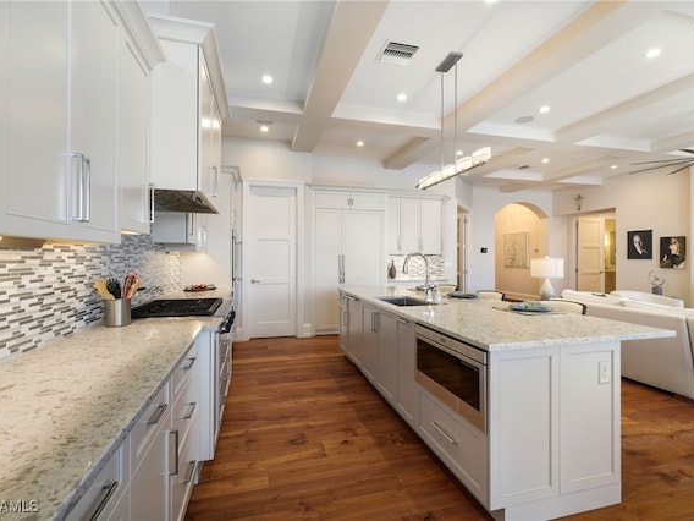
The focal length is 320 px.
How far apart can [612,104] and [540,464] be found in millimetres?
4242

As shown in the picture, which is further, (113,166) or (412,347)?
(412,347)

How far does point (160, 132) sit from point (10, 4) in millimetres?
1083

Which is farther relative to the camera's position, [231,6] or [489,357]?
[231,6]

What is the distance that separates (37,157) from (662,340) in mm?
4352

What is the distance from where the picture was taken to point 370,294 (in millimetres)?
3345

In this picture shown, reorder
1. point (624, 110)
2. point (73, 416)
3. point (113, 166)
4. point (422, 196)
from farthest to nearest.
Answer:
point (422, 196), point (624, 110), point (113, 166), point (73, 416)

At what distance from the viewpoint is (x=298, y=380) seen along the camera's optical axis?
336cm

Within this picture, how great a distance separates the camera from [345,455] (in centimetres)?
213

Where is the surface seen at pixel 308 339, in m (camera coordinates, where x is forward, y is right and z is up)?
(4.94, -0.60, -1.22)

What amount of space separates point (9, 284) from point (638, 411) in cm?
417

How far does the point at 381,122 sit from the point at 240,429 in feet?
11.7

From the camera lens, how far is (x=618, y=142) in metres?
4.97

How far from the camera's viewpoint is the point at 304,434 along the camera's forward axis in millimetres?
2370

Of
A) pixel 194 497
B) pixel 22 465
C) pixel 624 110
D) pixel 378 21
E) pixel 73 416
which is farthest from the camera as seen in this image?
pixel 624 110

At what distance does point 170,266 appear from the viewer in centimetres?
342

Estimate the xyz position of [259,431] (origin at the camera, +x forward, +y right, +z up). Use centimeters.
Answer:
(241, -66, -129)

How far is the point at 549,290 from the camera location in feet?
14.7

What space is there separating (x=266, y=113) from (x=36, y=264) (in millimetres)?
2916

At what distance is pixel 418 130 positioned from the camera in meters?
4.12

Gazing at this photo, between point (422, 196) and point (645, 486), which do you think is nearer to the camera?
point (645, 486)

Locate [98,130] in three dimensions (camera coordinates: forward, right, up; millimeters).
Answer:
(1241, -970, 508)

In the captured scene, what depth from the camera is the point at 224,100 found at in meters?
2.73
